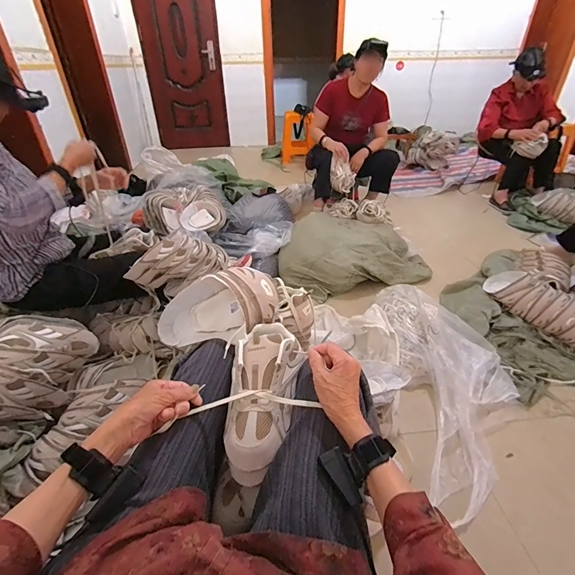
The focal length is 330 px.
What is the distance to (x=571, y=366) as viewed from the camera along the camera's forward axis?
3.636 ft

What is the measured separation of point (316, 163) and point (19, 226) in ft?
5.315

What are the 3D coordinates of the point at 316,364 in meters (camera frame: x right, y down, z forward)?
(0.045, 0.121, 0.518)

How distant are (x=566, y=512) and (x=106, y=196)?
2.454 meters

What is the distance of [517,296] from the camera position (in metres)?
1.278

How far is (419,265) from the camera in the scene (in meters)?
1.589

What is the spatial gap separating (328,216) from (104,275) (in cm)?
104.5

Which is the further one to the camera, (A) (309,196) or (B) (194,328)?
(A) (309,196)

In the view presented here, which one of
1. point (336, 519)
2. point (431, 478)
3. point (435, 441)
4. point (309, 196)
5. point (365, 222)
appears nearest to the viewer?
point (336, 519)

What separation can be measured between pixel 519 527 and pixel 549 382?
483 millimetres

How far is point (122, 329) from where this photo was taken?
42.50 inches

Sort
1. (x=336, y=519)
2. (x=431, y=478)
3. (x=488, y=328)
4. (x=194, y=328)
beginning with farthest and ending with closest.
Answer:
(x=488, y=328), (x=431, y=478), (x=194, y=328), (x=336, y=519)

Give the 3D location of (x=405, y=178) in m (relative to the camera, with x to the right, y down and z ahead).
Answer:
(0.958, -0.889, 2.691)

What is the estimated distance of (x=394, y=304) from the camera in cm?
127.5

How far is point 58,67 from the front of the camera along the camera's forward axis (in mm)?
2033

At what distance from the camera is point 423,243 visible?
173.9cm

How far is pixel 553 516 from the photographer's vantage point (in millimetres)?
792

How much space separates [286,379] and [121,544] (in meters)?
0.291

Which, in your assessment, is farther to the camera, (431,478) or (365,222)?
(365,222)

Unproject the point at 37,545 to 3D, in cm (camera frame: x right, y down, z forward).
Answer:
(-25.6, 26.4, 33.9)

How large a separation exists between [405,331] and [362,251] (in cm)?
52.6

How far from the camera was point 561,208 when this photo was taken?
1.911 m

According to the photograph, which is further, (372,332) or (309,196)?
(309,196)
